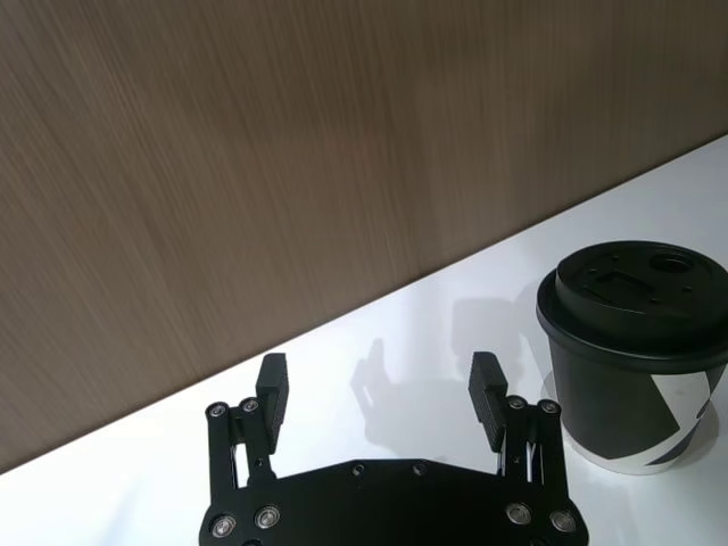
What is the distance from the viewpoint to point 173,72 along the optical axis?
0.30 meters

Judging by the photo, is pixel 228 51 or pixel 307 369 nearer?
pixel 228 51

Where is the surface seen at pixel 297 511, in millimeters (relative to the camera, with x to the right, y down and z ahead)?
(-16, 58, 109)

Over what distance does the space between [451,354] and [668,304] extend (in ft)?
0.59

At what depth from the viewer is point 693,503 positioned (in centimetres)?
22.2

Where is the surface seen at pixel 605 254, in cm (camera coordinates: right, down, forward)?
(12.5, -1.1, 22.9)

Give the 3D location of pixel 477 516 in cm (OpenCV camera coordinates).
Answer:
(2.7, 5.7, 10.5)

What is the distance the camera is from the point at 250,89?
0.32m

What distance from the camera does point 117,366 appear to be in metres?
0.35

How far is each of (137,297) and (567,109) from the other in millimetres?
445

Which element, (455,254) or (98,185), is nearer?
(98,185)

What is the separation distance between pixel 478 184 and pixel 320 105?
0.18 m

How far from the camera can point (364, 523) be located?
105mm

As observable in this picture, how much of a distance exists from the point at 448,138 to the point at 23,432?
426 mm

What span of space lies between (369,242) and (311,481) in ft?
1.02

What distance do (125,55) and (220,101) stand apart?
6.2cm

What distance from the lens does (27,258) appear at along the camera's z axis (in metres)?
0.30

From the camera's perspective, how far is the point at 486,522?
0.10 m

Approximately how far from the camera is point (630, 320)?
0.19 m

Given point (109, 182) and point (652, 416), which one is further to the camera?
point (109, 182)

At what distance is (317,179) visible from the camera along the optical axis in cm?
37.0

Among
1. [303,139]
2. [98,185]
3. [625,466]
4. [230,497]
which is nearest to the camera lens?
[230,497]

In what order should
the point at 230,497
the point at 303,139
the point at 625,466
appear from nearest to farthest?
the point at 230,497
the point at 625,466
the point at 303,139
